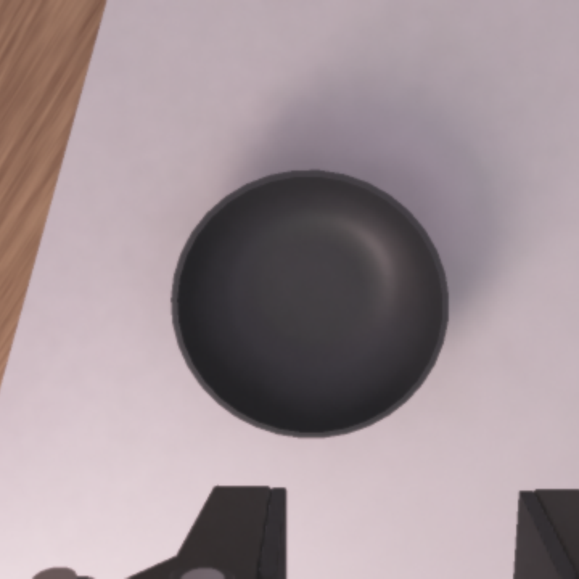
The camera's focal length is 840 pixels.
**Question:** Does reaching the bowl at (309, 304) mean moving the hand left or right?
**Answer:** Left.

**Question:** How far are the gripper fingertips from point (505, 78)? In centimeters, please.
**Answer:** About 32.1 cm.

**Question:** The bowl at (309, 304) — how far ahead of the fingertips along the approach axis? In centimeters, please.
**Answer:** About 30.5 cm.

